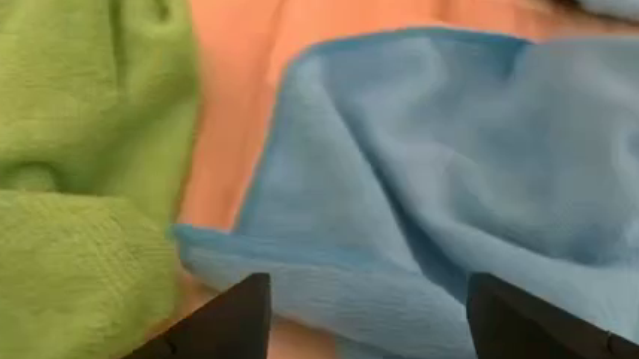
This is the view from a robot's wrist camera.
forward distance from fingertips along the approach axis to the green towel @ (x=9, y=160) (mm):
29
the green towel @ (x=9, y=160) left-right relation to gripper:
left
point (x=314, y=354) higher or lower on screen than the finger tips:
lower
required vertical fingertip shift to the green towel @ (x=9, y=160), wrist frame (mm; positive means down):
-22
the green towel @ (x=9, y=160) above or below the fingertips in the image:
above
